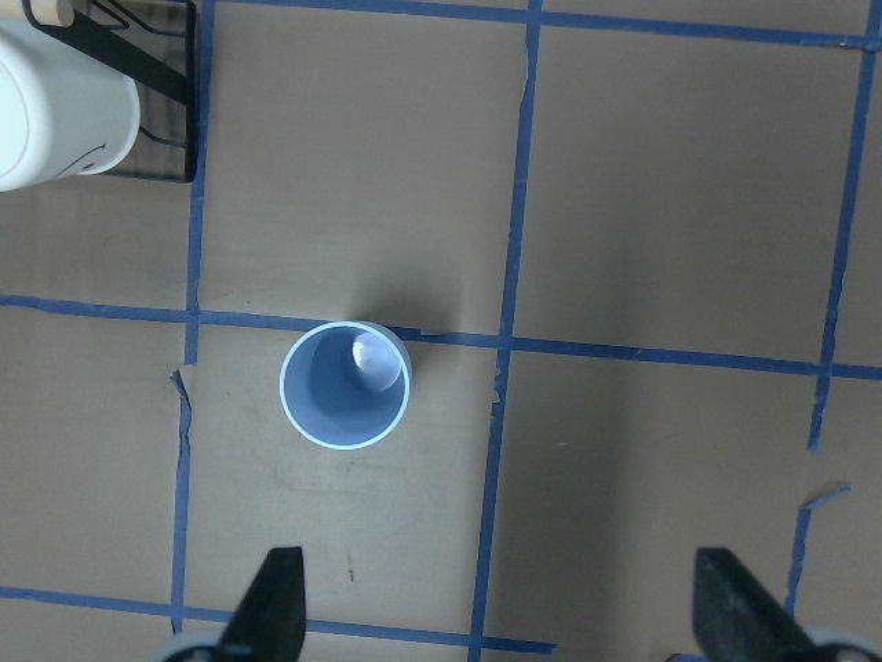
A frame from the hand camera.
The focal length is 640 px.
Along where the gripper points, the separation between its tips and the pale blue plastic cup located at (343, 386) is 31.5cm.
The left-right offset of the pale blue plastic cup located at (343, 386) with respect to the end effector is 9.0cm left.
